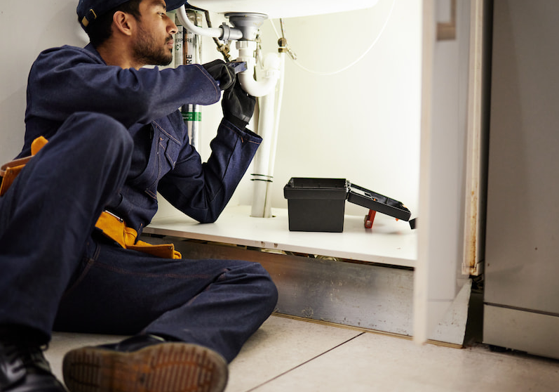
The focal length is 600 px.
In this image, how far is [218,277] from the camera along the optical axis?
1216mm

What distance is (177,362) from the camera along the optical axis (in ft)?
2.84

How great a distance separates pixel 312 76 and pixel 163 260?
0.97 meters

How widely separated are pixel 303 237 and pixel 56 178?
70 cm

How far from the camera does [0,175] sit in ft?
3.71

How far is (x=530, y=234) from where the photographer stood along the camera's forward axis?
117 cm

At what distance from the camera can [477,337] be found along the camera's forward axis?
1.33 metres

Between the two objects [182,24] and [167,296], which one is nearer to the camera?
[167,296]

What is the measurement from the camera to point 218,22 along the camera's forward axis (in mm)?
1842

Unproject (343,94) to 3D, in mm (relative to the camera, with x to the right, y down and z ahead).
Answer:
(205, -326, 1926)

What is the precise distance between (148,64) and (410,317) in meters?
0.85

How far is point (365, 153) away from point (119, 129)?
109cm

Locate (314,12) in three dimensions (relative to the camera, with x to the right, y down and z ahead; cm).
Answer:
(9, -46, 152)

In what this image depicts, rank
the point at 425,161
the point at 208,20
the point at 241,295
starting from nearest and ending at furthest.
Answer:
the point at 425,161 → the point at 241,295 → the point at 208,20

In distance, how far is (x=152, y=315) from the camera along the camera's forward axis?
3.89ft

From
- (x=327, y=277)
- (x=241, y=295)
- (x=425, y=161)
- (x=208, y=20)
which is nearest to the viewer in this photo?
(x=425, y=161)

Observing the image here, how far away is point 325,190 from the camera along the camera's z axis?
5.02 feet

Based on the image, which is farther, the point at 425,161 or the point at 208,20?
the point at 208,20

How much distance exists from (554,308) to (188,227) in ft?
2.83

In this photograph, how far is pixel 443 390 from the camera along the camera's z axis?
3.42ft

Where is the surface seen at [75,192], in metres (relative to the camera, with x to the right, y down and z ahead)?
(-0.30, 0.00, 0.88)

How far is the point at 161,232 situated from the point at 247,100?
0.40 meters

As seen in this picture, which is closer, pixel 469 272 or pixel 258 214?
pixel 469 272
